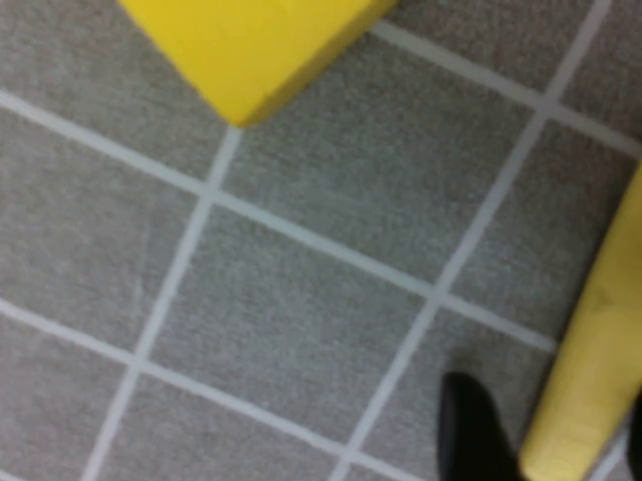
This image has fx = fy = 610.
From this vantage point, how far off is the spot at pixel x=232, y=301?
Around 12.0 centimetres

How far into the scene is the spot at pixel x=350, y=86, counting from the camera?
Around 11.1 centimetres

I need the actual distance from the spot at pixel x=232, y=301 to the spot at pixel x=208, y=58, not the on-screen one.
Around 5.6 centimetres

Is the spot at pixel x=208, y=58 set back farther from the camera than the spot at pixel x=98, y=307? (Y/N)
N

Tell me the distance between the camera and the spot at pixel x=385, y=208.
Around 11.7 centimetres

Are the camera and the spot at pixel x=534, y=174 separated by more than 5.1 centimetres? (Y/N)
Y

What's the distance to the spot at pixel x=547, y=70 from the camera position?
Around 10.9 centimetres

